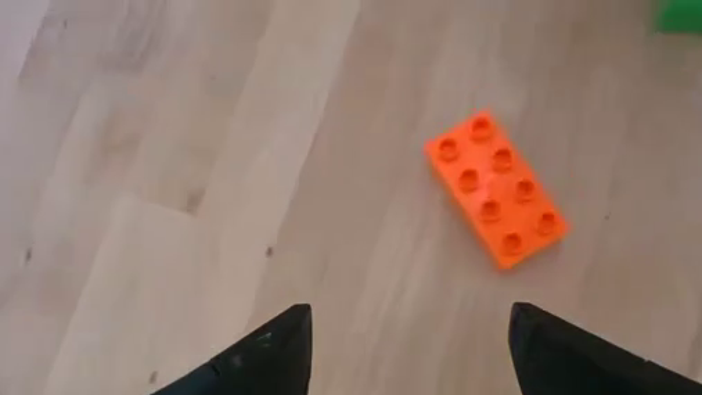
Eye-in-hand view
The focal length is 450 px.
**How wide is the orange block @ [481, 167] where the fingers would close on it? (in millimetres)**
32mm

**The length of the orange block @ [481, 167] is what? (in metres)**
0.062m

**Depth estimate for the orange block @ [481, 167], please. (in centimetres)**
18.7cm

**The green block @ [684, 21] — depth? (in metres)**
0.193m

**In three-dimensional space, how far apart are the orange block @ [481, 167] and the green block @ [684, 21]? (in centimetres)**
11.1cm

